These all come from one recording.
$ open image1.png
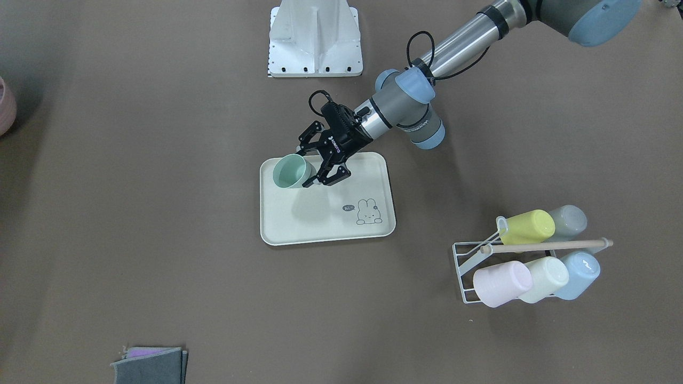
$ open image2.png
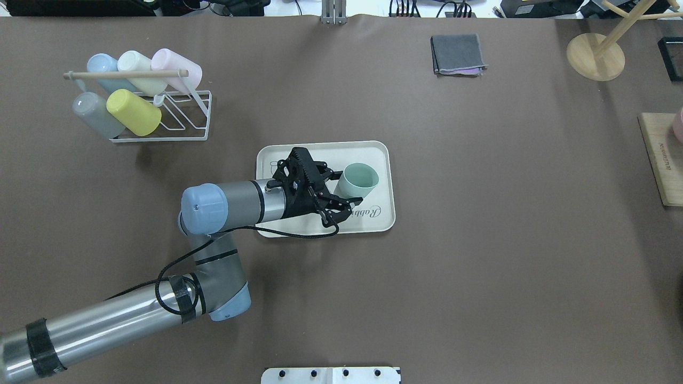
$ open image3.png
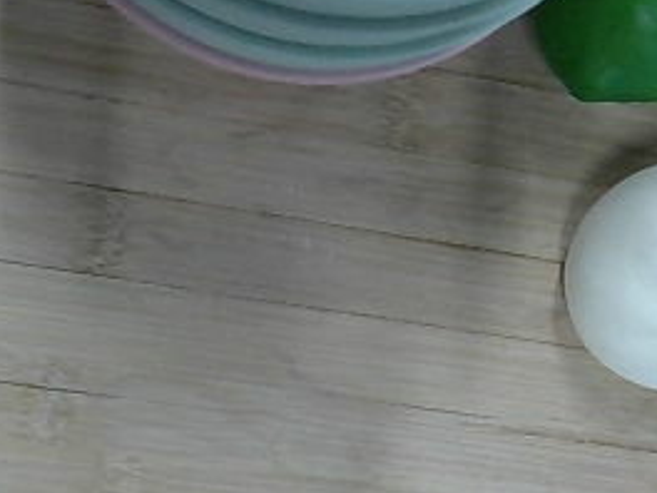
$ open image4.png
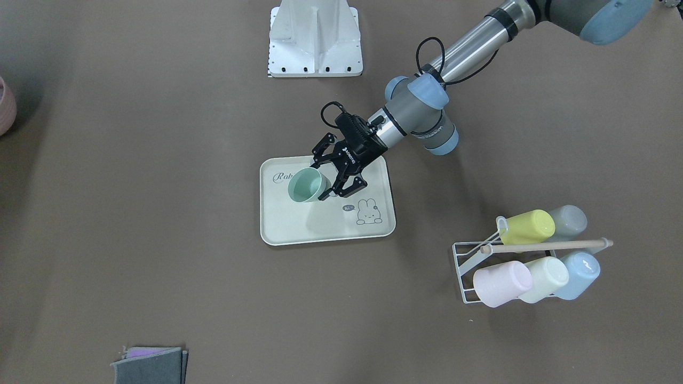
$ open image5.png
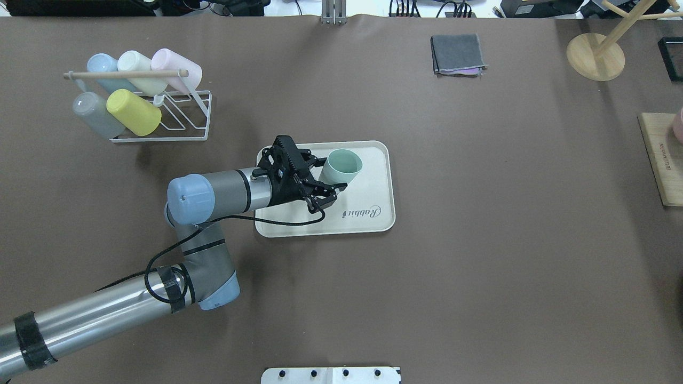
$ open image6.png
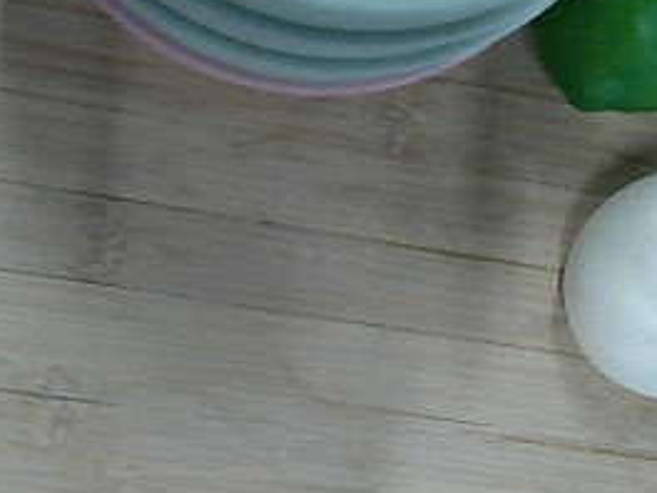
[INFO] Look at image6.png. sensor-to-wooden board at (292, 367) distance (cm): 30.4
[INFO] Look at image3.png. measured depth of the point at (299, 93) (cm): 30.5
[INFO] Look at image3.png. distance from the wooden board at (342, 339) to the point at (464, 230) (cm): 4.4
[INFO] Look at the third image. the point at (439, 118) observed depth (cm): 31.2
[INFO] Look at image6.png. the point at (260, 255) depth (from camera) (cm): 30.3
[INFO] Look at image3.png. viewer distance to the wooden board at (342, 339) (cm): 30.7
